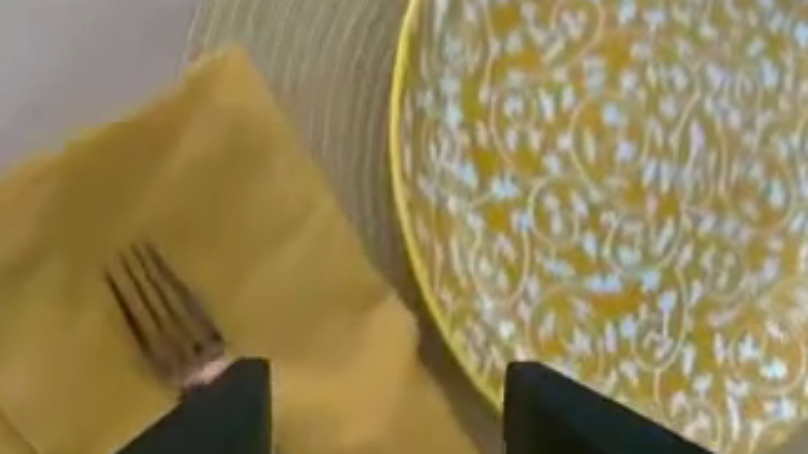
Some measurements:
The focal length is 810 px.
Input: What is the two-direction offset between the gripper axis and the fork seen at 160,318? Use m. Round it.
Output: left 0.05, then down 0.03
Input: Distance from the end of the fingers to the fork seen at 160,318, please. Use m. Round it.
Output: 0.12
